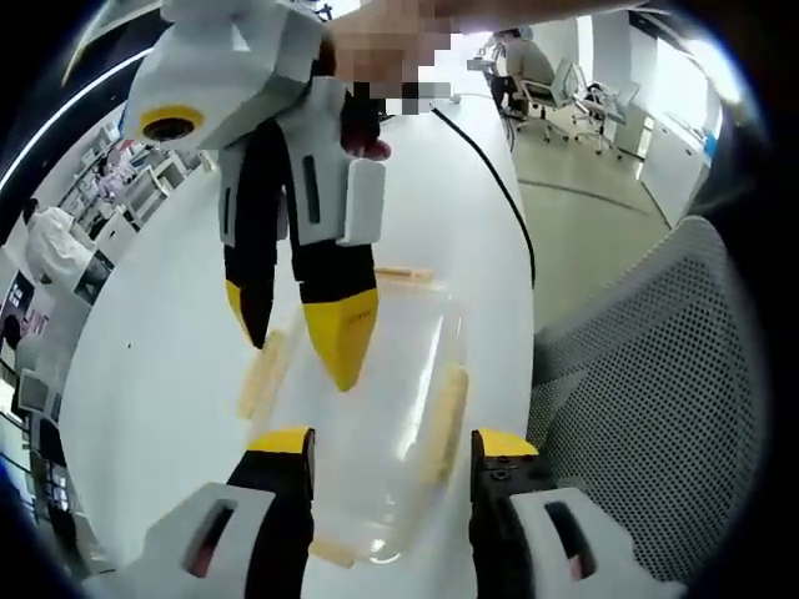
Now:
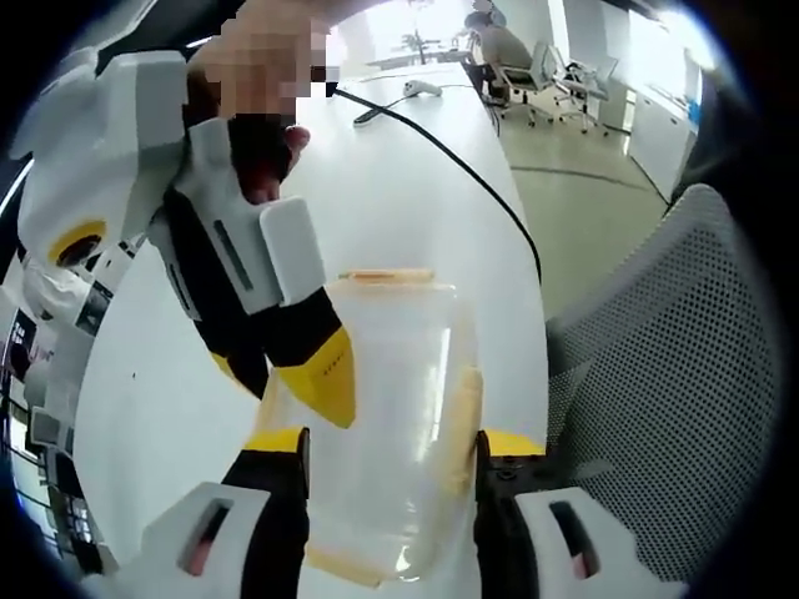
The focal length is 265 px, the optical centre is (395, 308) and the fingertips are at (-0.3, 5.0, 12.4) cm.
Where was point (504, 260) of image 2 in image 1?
[507, 270]
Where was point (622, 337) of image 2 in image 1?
[605, 354]
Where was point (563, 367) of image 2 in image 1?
[547, 377]
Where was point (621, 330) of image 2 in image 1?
[605, 346]
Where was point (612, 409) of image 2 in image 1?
[592, 421]
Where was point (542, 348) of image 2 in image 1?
[528, 357]
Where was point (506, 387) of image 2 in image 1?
[490, 390]
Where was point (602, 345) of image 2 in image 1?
[586, 359]
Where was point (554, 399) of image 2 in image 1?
[536, 408]
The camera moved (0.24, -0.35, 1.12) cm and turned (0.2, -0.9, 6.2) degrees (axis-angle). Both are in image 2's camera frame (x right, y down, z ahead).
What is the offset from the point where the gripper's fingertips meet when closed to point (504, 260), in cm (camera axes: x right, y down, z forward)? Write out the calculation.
Match in image 1: (507, 270)
Lens distortion: small
Corrected for the turn = (507, 270) rotated by (-0.2, 0.9, -6.2) degrees = (507, 259)
Disparity in x = 507 − 504 = 3 px, too small to triangulate
Estimated depth ≈ 23.8 cm
Right of the camera ≈ 10.6 cm
Down from the camera ≈ -4.7 cm
From the fingertips = (right, down, depth) − fingertips = (10.6, -4.7, 23.8) − (-0.3, 5.0, 12.4) = (10.9, -9.7, 11.4) cm
Between the fingers? no
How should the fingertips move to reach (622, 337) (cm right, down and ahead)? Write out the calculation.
Match in image 1: (605, 354)
Lens distortion: too large to triangulate
Estimated depth ≈ 13.1 cm
Right of the camera ≈ 15.6 cm
Down from the camera ≈ 2.0 cm
From the fingertips = (right, down, depth) − fingertips = (15.6, 2.0, 13.1) − (-0.3, 5.0, 12.4) = (15.9, -3.0, 0.7) cm
Between the fingers? no
